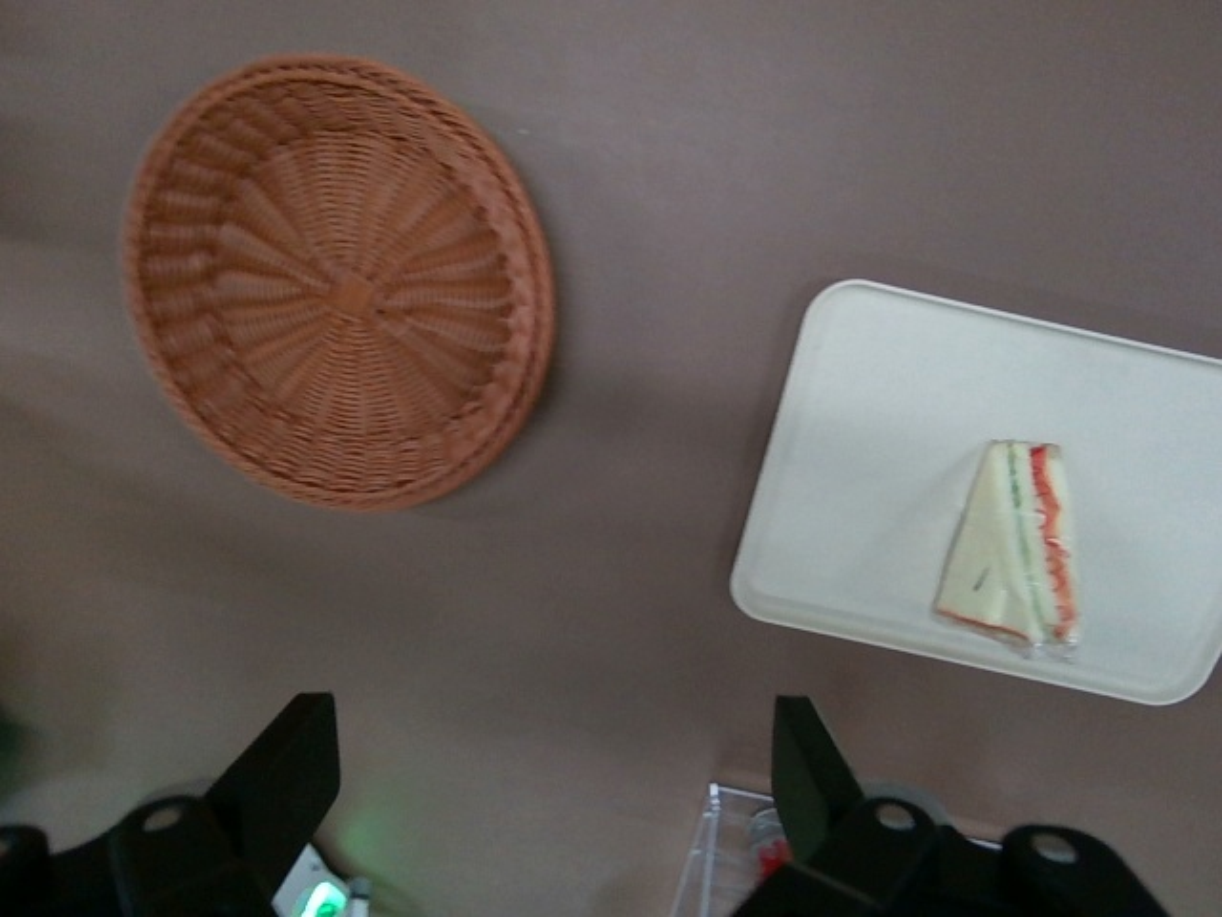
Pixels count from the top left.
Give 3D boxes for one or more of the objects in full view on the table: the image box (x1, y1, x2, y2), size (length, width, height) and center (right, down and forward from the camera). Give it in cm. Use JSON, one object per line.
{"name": "brown wicker basket", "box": [126, 57, 554, 510], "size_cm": [28.3, 28.1, 6.1], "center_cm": [-18.0, -11.0, 51.4]}

